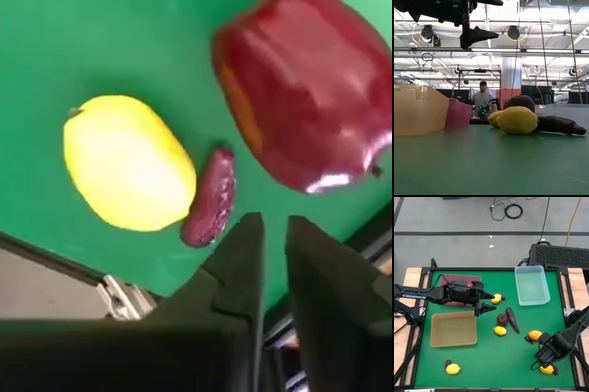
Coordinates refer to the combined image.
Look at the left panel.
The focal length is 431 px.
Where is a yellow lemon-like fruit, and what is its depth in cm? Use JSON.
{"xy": [127, 163], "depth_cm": 18.0}
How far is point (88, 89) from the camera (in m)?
0.20
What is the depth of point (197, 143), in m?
0.23
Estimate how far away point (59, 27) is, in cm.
18.8
